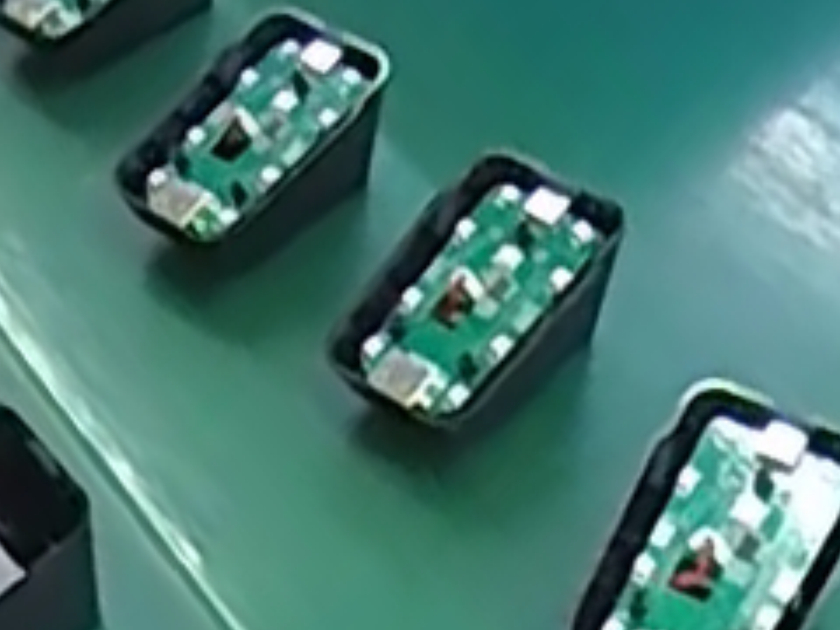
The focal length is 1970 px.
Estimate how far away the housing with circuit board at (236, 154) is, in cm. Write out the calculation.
Edges: (369, 40), (174, 244)
True size: about 7.3 cm
Size in the image = sqrt((369 - 174)^2 + (244 - 40)^2) = 282 px
Distance from the camera = focal length * true size / size in the image = 1970 * 7.3 / 282 = 51.0 cm
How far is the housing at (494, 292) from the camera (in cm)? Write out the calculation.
Edges: (581, 186), (404, 418)
True size: about 6.9 cm
Size in the image = sqrt((581 - 404)^2 + (418 - 186)^2) = 292 px
Distance from the camera = focal length * true size / size in the image = 1970 * 6.9 / 292 = 46.6 cm
